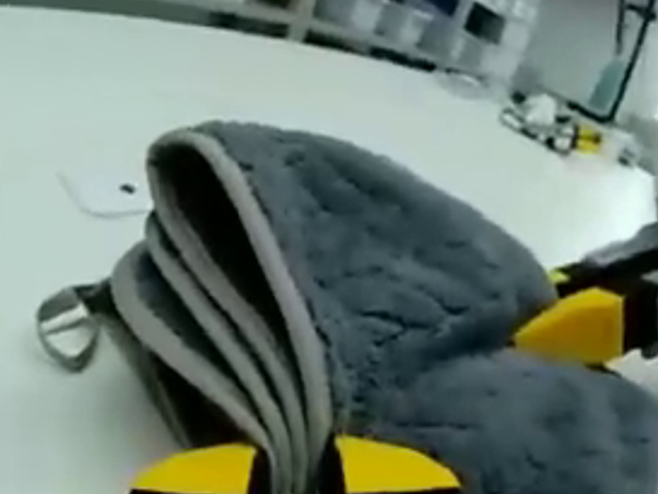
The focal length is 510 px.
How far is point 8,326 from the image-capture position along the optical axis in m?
0.161

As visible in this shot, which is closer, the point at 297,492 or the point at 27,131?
the point at 297,492

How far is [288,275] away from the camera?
0.126 metres

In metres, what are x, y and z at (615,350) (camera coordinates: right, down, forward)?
(0.130, 0.048, 0.201)

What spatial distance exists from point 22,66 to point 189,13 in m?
2.459

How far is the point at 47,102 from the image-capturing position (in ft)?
1.143

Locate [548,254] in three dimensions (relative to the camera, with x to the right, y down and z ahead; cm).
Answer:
(20.0, 0.9, 43.7)

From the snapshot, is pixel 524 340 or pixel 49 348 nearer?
pixel 49 348

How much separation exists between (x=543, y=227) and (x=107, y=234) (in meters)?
0.434

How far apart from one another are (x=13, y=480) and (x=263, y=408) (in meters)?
0.079

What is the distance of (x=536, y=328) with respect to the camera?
8.01 inches

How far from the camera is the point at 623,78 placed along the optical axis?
1.883m

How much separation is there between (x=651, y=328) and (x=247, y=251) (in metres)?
0.187

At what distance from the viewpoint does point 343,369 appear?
5.26 inches

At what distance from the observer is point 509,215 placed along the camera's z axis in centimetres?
49.8

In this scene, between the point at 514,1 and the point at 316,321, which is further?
the point at 514,1

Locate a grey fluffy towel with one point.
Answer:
(398, 278)

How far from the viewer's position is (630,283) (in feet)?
0.704
